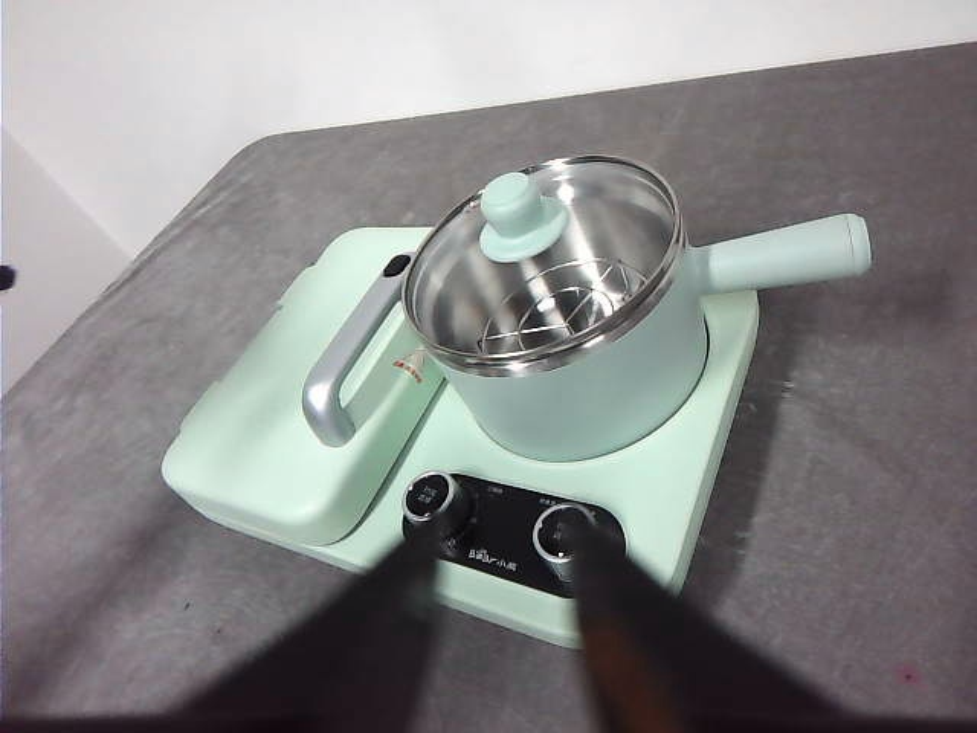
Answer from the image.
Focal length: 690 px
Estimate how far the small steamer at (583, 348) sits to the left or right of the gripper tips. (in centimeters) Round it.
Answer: About 4 cm right.
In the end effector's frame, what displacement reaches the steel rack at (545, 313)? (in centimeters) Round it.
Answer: Move 2 cm right, 4 cm down and 25 cm forward.
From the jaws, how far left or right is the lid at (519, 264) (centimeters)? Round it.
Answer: Should be 1 cm right.
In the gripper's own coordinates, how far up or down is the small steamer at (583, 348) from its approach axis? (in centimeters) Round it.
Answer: Shift 4 cm down.
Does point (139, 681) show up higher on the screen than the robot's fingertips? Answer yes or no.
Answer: No.
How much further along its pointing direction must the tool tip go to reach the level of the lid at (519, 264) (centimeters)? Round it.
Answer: About 26 cm.
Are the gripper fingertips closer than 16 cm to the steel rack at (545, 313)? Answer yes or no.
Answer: no
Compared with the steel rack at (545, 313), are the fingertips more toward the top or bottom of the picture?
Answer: The fingertips are closer to the bottom edge than the steel rack at (545, 313).
